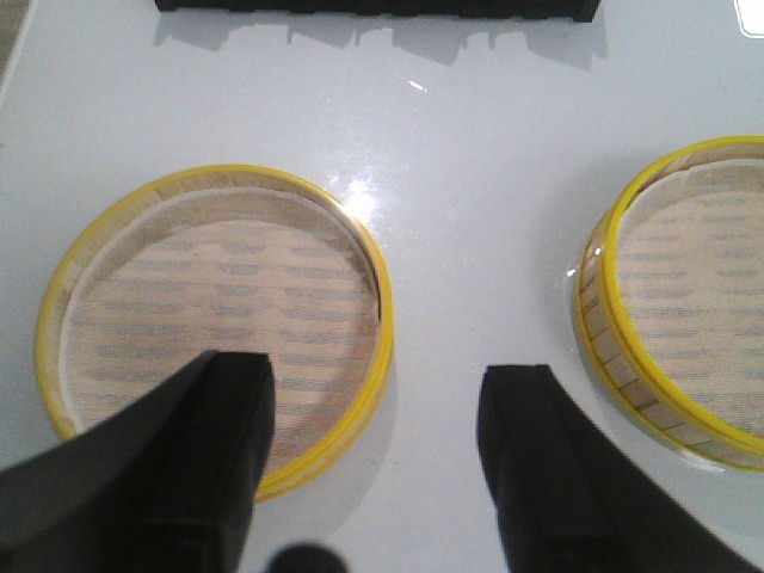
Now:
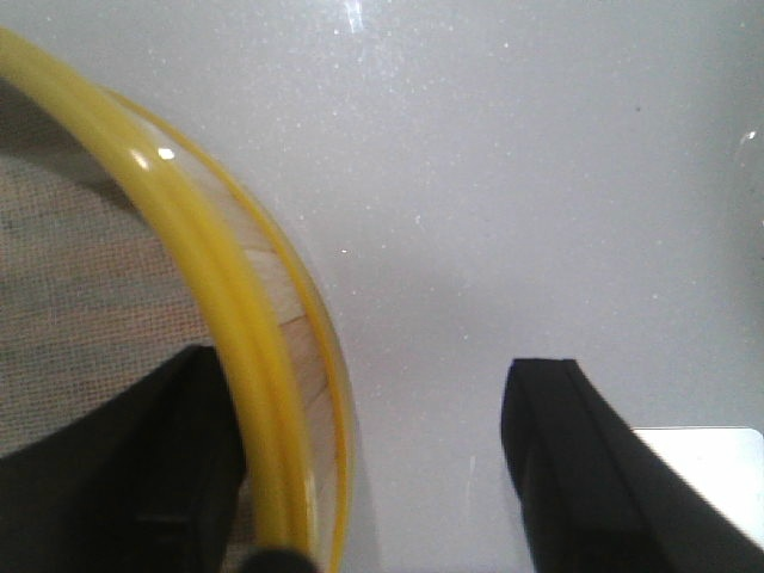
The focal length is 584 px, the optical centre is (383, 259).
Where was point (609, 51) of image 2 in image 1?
[494, 221]
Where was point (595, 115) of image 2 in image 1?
[489, 241]
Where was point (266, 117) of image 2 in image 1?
[373, 230]
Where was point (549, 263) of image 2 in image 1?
[471, 288]
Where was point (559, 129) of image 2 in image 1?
[476, 244]
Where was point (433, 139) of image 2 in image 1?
[432, 243]
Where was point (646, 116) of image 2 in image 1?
[506, 243]
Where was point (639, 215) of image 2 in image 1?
[503, 275]
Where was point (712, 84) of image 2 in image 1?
[529, 235]
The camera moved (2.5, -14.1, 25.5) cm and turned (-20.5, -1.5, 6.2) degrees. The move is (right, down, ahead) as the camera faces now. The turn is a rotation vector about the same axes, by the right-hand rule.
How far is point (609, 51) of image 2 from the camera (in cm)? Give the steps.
Match in image 1: (494, 221)
Lens distortion: small
Without the rotation = (494, 221) rotated by (20.5, 1.5, -6.2) degrees = (504, -19)
Disparity in x = 504 - 609 = -105 px
Pixels from centre = 504 - 383 = 121 px
Depth = (focal length × move right - pixels from centre × move ahead) / disparity = (584 × 2.5 - 121 × 25.5) / (-105) = (1460 - 3085.5) / (-105) = -1625.5 / (-105) = 15.5 cm
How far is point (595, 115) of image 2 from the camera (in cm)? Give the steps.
Match in image 1: (489, 241)
Lens distortion: small
Without the rotation = (489, 241) rotated by (20.5, 1.5, -6.2) degrees = (500, 6)
Disparity in y = 6 - 115 = -109 px
Pixels from centre = 6 - 259 = -253 px
Depth = (focal length × move down - pixels from centre × move ahead) / disparity = (584 × (-14.1) - (-253) × 25.5) / (-109) = (-8234.4 - (-6451.5)) / (-109) = -1782.9 / (-109) = 16.4 cm
